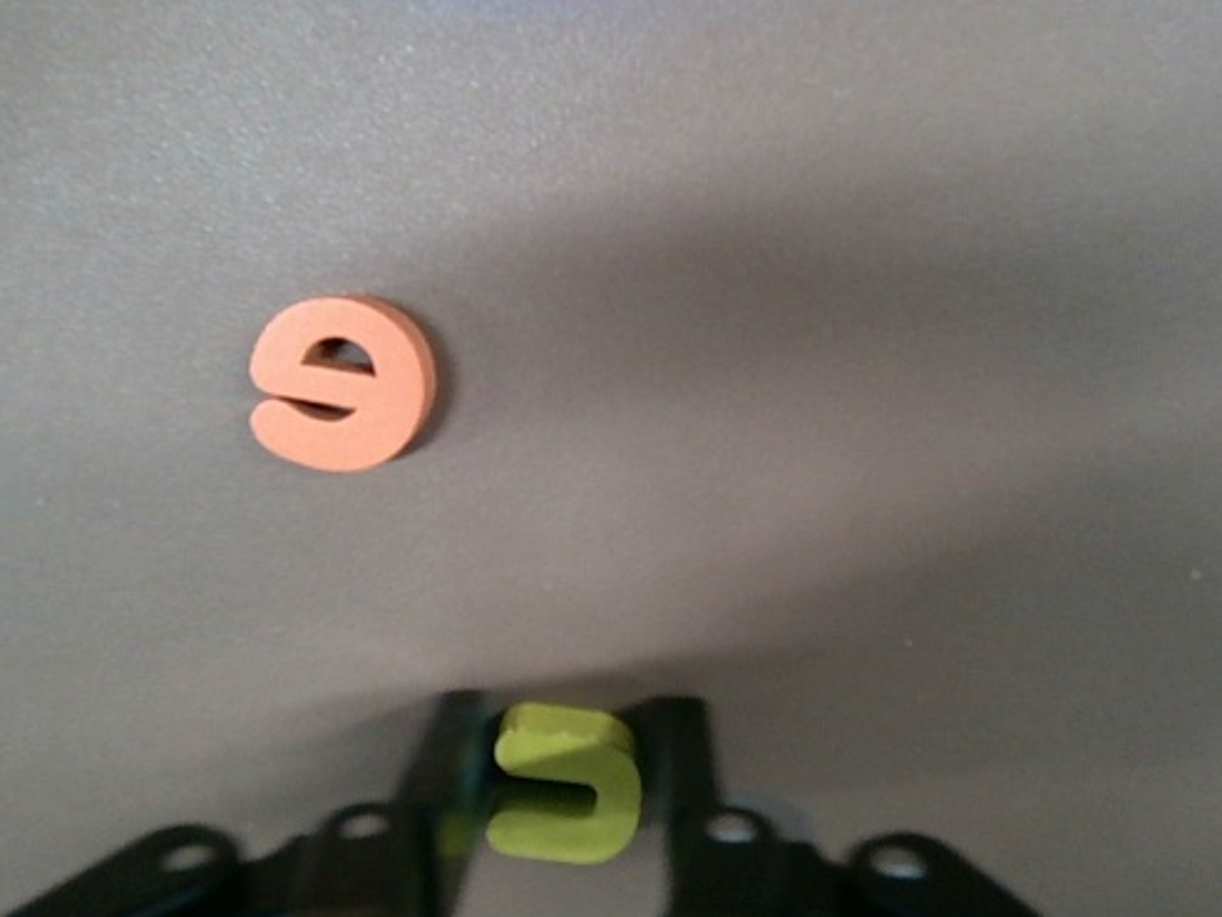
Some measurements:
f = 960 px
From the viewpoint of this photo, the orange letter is 138 mm away.
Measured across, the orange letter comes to 26 mm.
